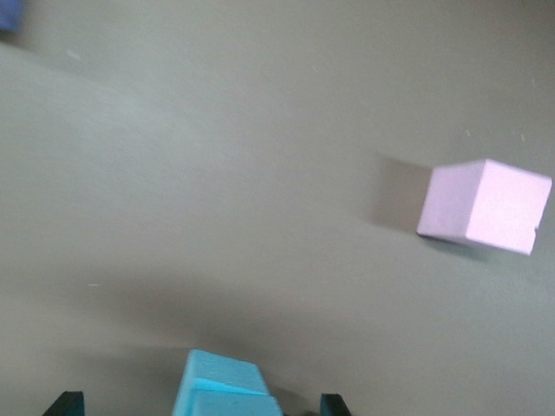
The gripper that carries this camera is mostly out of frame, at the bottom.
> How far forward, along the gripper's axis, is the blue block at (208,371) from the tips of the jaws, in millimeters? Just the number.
144
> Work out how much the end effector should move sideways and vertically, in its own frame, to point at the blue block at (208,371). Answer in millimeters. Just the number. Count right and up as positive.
(-6, -44)
